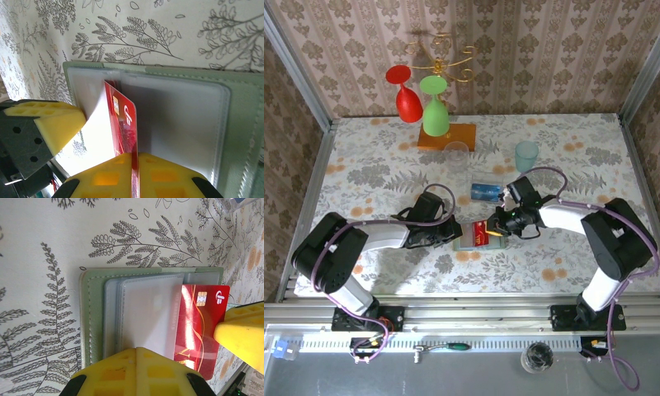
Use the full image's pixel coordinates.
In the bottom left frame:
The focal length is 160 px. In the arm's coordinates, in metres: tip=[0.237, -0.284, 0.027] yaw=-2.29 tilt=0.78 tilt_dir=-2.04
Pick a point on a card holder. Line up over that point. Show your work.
Card holder: at (88, 322)
Where the gripper would land: (122, 347)
Error right in the picture ≈ -0.024 m
Error up in the picture ≈ 0.028 m
Picture right, in the arm's axes = (cos(yaw), sin(yaw)) = (cos(-2.29), sin(-2.29)) = (-0.659, -0.752)
Picture up, in the arm's axes = (-sin(yaw), cos(yaw)) = (0.752, -0.659)
Move = error right × picture right + error up × picture up = -0.024 × (-0.659, -0.752) + 0.028 × (0.752, -0.659) = (0.037, 0.000) m
Goal = tip + move = (0.237, -0.284) + (0.037, 0.000) = (0.274, -0.284) m
Length of the move = √(0.037² + 0.000²) = 0.037 m
Lined up before the move (within 0.02 m)? 0.037 ≥ 0.02, so no
